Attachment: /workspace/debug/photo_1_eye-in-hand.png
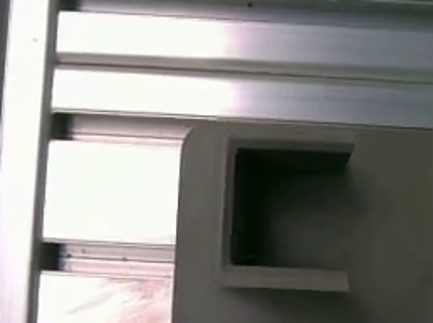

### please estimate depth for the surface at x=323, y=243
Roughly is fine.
192 mm

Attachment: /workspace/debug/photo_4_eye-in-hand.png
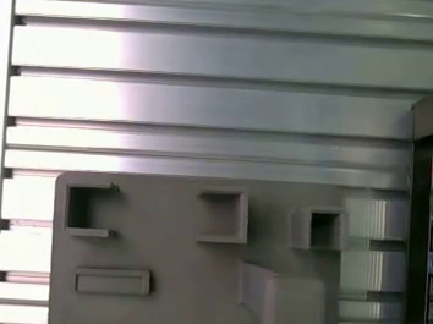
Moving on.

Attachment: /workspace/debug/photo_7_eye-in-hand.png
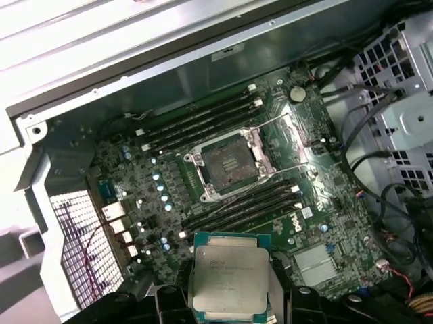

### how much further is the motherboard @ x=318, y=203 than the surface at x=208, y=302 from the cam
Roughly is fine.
191 mm

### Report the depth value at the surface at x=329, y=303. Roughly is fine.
107 mm

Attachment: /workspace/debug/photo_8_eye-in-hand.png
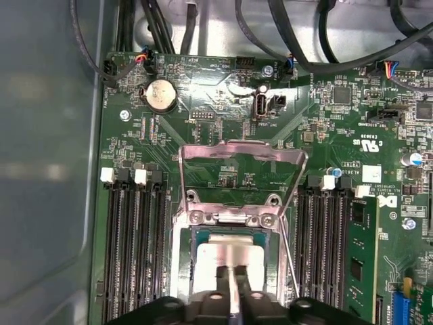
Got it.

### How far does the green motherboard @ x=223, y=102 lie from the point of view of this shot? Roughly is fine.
181 mm

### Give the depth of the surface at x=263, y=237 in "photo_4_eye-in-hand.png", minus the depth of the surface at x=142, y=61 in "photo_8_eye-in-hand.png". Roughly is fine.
199 mm

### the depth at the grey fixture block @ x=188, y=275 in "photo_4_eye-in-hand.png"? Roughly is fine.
357 mm

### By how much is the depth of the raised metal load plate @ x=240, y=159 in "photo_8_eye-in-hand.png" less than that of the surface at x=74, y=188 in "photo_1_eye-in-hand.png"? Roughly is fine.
29 mm

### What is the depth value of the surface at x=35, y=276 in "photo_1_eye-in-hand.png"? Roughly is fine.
206 mm

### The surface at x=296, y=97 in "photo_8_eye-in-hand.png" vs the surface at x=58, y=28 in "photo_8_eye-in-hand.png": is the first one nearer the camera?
No

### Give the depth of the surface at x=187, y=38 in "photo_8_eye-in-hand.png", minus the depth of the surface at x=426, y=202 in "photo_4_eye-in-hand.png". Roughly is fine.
-173 mm

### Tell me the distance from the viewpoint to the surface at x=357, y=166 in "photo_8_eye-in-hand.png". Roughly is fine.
182 mm

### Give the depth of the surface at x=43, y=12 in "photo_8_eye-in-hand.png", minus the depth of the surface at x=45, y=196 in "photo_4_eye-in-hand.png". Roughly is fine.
-244 mm

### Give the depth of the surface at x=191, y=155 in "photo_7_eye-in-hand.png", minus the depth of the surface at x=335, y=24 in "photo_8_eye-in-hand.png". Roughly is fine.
141 mm

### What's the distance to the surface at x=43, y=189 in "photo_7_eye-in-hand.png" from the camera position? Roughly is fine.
205 mm

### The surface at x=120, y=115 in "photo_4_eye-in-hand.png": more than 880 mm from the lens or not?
No

